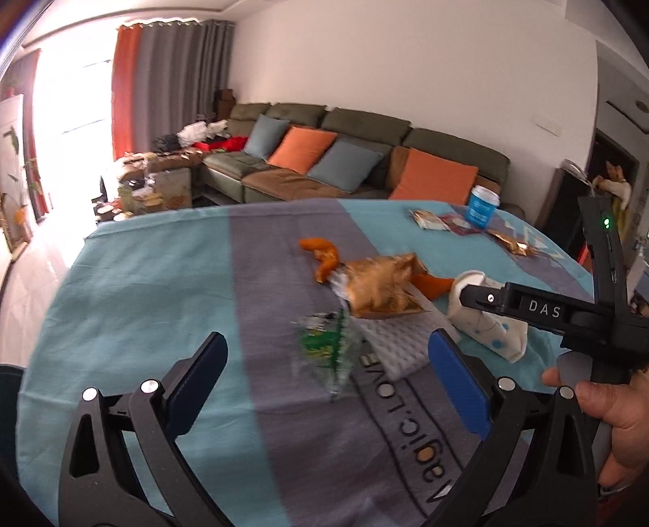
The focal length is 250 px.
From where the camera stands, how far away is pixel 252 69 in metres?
2.410

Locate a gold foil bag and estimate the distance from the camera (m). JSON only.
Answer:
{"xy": [381, 290], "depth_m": 0.185}

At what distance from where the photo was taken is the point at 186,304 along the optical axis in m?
0.183

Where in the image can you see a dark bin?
(8,405)

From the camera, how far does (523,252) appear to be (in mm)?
368

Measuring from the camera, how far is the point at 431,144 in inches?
55.26

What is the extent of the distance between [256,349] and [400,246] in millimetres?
229

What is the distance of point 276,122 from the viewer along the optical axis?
1963 mm

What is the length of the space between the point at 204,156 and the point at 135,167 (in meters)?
0.678

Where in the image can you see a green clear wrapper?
(328, 349)

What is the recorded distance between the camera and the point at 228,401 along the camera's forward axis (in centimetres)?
12.7

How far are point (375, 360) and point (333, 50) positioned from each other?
259.5 cm

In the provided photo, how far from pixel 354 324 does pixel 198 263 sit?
0.529ft

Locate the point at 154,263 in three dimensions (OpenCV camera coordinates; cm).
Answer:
(-17.9, 0.1, 21.3)

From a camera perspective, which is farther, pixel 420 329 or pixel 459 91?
pixel 459 91

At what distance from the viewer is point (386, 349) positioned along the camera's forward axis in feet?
0.566

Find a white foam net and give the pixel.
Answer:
[397, 340]

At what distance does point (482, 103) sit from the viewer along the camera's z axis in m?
1.217

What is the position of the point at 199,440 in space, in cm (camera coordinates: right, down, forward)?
(-7.2, 10.1, 10.1)

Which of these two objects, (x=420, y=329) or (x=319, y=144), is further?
(x=319, y=144)
